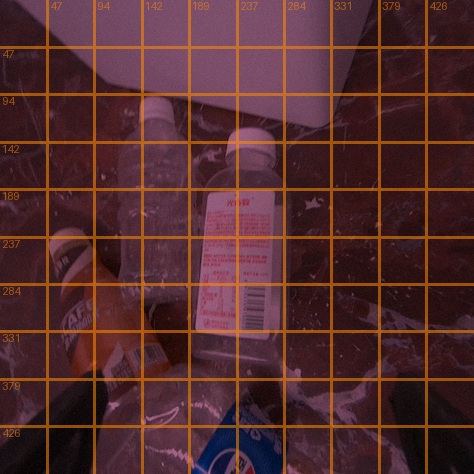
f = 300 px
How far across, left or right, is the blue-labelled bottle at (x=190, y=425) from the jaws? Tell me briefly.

Close to 1.2 inches left.

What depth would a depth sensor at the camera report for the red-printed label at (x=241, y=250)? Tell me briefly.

It's about 8.0 inches away.

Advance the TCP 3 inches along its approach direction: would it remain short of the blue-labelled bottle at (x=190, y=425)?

no

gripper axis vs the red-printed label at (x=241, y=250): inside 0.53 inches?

no

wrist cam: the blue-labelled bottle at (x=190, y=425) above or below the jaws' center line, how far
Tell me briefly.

Shift 3.8 inches down to line up.

